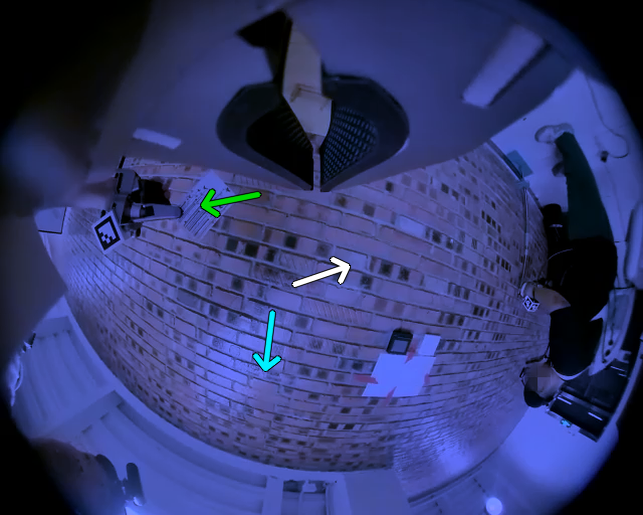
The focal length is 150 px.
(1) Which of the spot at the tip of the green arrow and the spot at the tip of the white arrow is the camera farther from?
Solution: The spot at the tip of the white arrow
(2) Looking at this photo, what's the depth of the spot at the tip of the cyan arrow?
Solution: 0.471 meters
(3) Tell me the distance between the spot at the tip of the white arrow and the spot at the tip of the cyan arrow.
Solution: 0.477 meters
